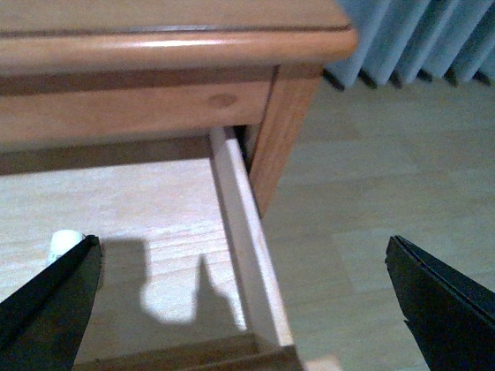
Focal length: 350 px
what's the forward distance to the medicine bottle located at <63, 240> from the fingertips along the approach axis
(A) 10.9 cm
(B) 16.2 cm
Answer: (B)
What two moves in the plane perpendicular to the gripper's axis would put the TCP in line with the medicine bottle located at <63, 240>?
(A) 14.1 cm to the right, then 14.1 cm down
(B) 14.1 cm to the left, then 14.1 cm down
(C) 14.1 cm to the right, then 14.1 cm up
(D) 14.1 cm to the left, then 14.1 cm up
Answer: (B)
